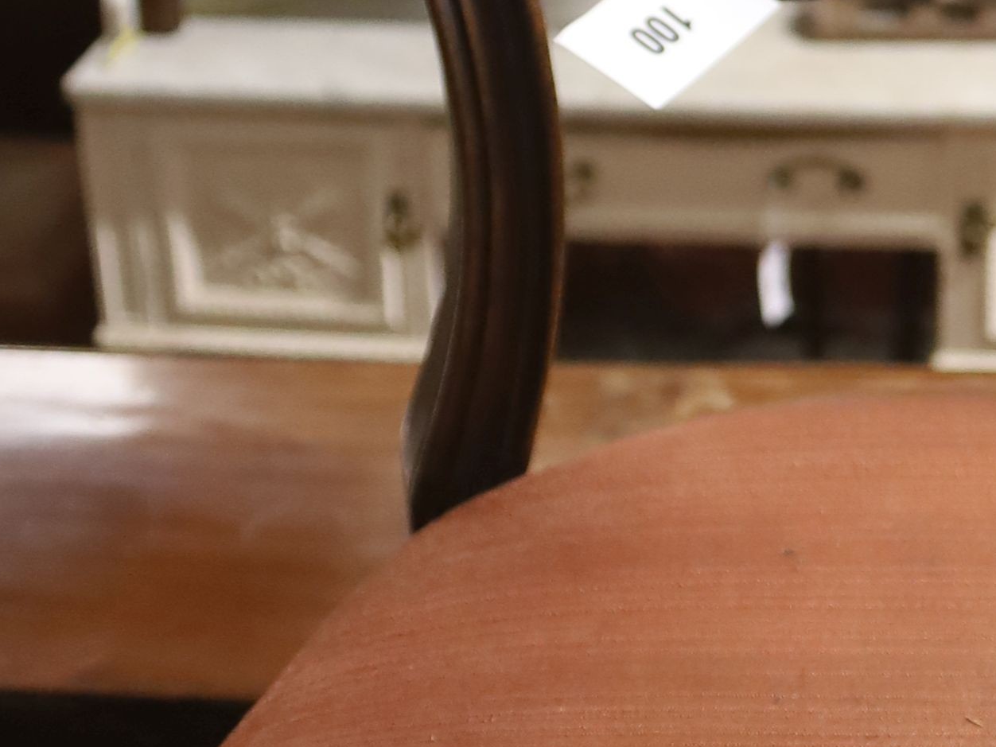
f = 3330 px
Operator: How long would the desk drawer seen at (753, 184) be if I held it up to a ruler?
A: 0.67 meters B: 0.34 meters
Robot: B
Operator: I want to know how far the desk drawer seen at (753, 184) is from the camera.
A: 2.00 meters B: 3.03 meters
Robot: B
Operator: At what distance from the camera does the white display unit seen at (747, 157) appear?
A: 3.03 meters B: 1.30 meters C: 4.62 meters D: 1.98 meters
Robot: A
